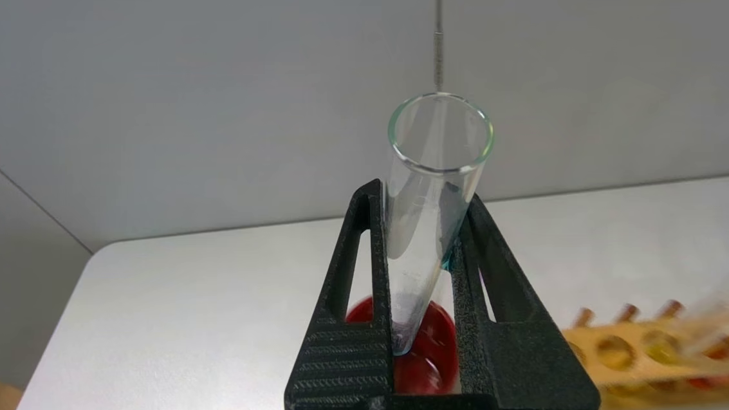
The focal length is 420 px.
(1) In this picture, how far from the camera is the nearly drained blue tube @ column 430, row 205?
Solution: 99 mm
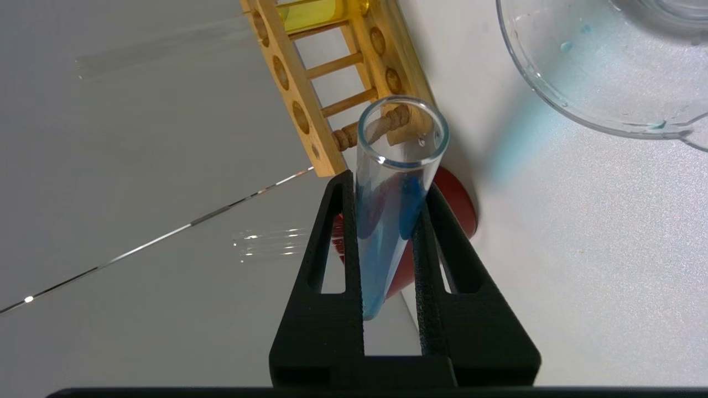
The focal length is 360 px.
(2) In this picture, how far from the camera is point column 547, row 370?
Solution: 272 mm
